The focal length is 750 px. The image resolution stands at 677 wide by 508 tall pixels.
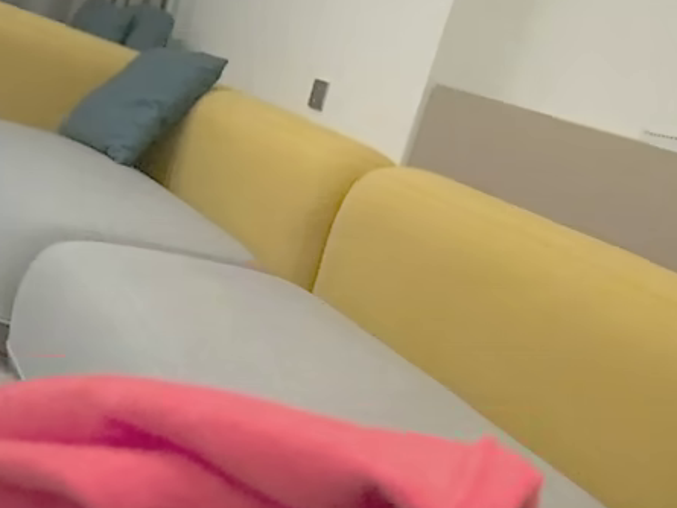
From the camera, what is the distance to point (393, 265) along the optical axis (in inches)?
64.50

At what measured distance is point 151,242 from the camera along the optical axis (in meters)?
1.696

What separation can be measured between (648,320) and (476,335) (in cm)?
35.7

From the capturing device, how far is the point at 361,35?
8.554ft

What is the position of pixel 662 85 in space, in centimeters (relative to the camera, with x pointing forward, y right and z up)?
(195.9, 84.5, 43.7)

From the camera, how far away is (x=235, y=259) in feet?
6.102

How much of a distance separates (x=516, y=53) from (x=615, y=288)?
142.1cm

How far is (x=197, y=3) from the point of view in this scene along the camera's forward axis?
3.707 m

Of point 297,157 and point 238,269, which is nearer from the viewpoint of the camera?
point 238,269

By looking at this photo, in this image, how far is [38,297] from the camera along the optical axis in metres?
1.473

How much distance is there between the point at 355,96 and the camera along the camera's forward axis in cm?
255.9

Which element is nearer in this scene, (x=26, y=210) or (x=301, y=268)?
(x=26, y=210)

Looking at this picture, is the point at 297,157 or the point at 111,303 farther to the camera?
the point at 297,157

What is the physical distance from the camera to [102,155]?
248.2 centimetres

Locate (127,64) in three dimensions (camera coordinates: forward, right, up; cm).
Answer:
(291.5, -71.8, 64.1)

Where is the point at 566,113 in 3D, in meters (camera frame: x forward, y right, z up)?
(2.192, 0.659, 0.400)

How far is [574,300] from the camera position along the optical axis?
122.6 centimetres

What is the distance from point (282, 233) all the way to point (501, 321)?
2.520 ft

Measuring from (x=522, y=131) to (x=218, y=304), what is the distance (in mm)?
938

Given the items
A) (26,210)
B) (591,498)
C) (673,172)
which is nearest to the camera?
(591,498)

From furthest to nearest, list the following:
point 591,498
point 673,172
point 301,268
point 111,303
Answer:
point 301,268 → point 673,172 → point 111,303 → point 591,498

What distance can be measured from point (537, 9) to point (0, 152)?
1.563 metres

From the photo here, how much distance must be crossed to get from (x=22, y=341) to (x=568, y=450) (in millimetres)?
1018
